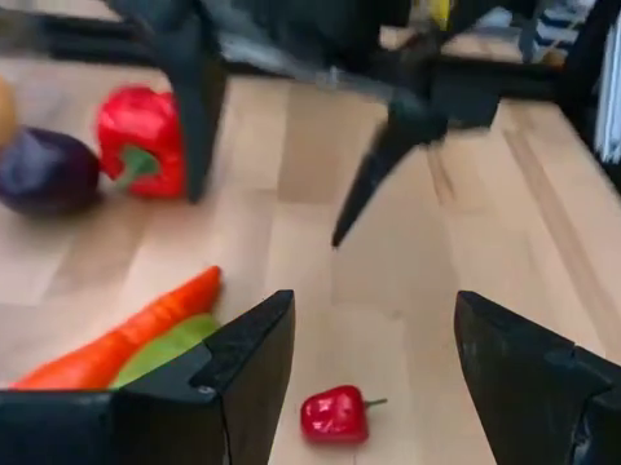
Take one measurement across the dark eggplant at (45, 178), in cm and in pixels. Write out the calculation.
Real size ≈ 6.1 cm
Edges: (45, 129), (45, 215)
Size in pixels = 215 - 129 = 86 px
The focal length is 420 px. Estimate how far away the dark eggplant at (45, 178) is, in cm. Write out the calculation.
Depth = focal length × real size / size in pixels = 420 × 6.1 / 86 = 29.8 cm
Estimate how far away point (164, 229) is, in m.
0.31
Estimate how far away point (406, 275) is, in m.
0.31
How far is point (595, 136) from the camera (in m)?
0.46
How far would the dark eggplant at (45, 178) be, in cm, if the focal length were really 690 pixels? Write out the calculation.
Depth = focal length × real size / size in pixels = 690 × 6.1 / 86 = 48.9 cm
